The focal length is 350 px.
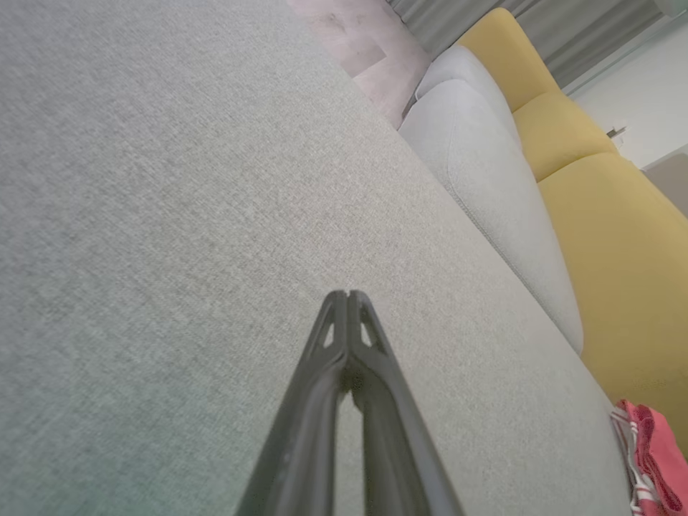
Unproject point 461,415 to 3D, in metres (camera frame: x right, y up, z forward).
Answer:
(0.075, -0.101, 0.218)

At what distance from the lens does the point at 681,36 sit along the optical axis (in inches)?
87.99

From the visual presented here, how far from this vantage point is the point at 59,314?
0.111 m

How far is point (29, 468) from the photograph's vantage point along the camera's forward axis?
0.303 feet

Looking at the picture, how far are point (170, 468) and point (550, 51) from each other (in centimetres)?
387.5

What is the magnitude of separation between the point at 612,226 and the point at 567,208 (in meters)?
0.239

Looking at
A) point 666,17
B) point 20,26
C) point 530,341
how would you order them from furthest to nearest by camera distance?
point 666,17, point 530,341, point 20,26

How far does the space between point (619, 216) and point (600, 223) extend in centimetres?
5.3

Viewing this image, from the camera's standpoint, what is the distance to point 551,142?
171.4 centimetres

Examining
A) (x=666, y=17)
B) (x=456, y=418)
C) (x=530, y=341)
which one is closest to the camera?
(x=456, y=418)

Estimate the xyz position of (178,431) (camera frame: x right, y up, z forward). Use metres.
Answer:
(-0.058, -0.061, 0.119)

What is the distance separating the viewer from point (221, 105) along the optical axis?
0.202 metres

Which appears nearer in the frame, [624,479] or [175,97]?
[175,97]

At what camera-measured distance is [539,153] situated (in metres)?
1.710

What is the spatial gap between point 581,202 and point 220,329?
144.1cm

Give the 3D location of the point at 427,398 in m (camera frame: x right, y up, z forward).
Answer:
(0.050, -0.083, 0.204)

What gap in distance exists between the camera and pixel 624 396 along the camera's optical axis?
27.65 inches

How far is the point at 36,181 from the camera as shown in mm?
123

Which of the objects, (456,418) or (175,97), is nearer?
(175,97)

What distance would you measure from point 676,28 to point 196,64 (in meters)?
3.604

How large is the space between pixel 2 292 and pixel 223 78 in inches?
6.56

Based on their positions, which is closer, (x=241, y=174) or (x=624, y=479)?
(x=241, y=174)

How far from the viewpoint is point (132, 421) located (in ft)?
0.368
